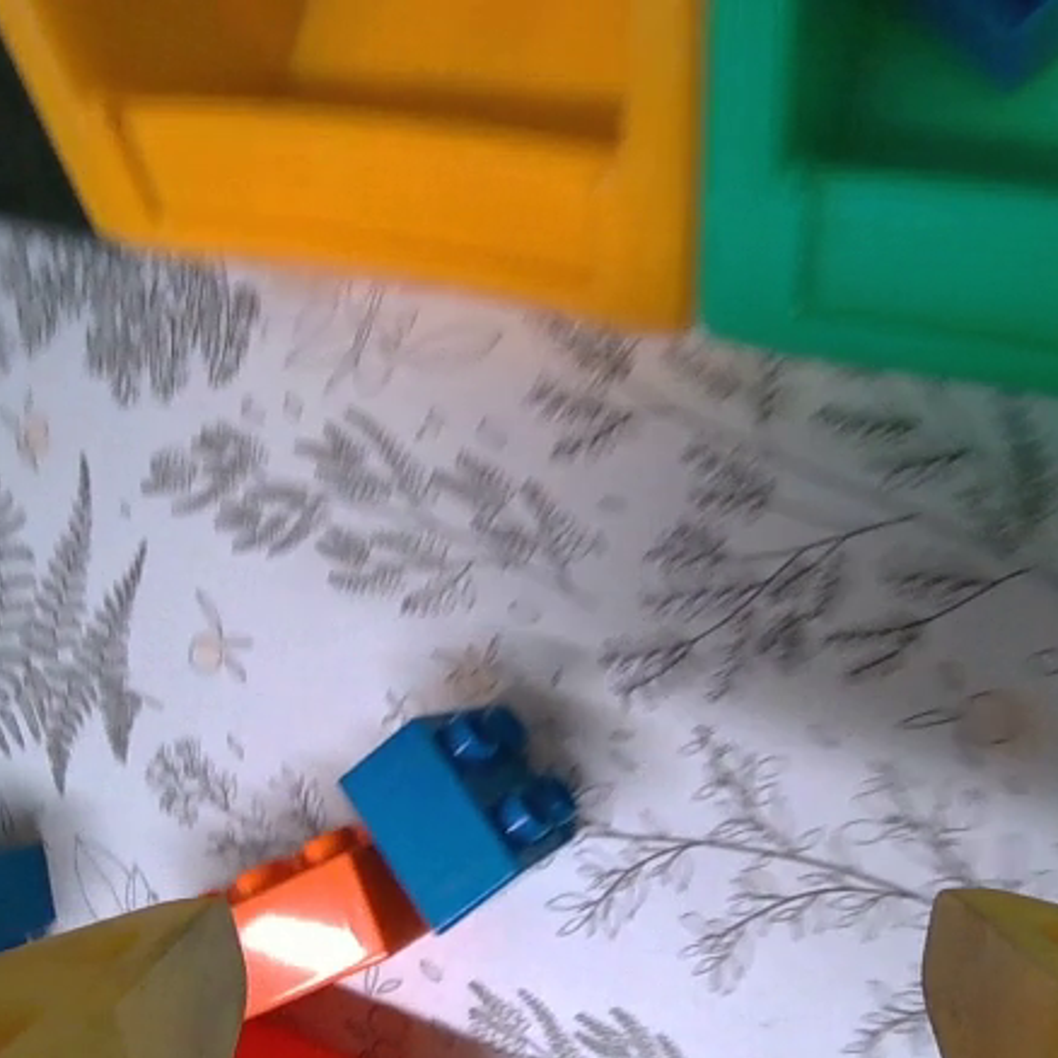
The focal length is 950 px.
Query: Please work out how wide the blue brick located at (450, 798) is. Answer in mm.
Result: Approx. 32 mm.
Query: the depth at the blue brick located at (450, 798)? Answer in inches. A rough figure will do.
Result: Approx. 6 in.
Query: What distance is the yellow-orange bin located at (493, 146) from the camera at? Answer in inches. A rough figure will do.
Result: Approx. 6 in.
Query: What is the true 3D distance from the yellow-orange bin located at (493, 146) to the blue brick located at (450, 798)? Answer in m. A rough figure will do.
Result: Approx. 0.10 m.
